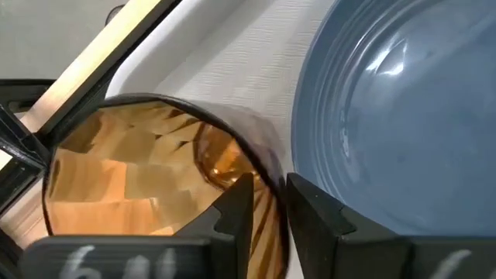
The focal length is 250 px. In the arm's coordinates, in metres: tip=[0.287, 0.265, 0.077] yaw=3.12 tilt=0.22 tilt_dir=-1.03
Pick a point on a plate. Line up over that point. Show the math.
Plate: pixel (403, 116)
Where the gripper would land: (276, 148)
Error right in the image ≈ 0.086 m
Error up in the image ≈ 0.026 m
Image right, in the arm's axes = (cos(yaw), sin(yaw)) = (cos(3.12), sin(3.12)) = (-1.000, 0.022)
Image up, in the arm's axes = (-sin(yaw), cos(yaw)) = (-0.022, -1.000)
Move = error right × image right + error up × image up = 0.086 × (-1.000, 0.022) + 0.026 × (-0.022, -1.000) = (-0.087, -0.024) m
Target = tip + move = (0.287, 0.265) + (-0.087, -0.024) = (0.200, 0.241) m
Length of the move = √((-0.087)² + (-0.024)²) = 0.090 m
Lined up before the move (within 0.02 m)? 0.090 ≥ 0.02, so no
